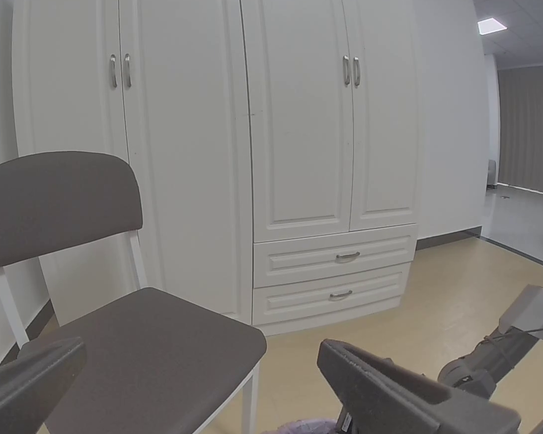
- camera to the spot at pixel <72, 236> distance pls
- The spot at pixel <72, 236> sits about 42.2 cm away.
- Of the spot at pixel <303, 376> and the spot at pixel <114, 356>, which sits deeper in the scene?
- The spot at pixel <303, 376> is the farther one.
- Does the spot at pixel <215, 87> lie farther from the camera than the spot at pixel <362, 315>? Answer yes or no.
- no
- Would you say the spot at pixel <434, 186> lies more than 300 cm from where the camera is? Answer yes or no.
- no
- Measure the spot at pixel <215, 87> to the spot at pixel <303, 376>, straight line.
- About 103.9 cm.
- Let me check the distance from the spot at pixel <362, 315> to the spot at pixel <72, 236>.
- It comes to 125.1 cm.
- Quick one: depth of the spot at pixel <179, 275>?
- Looks like 86.6 cm.
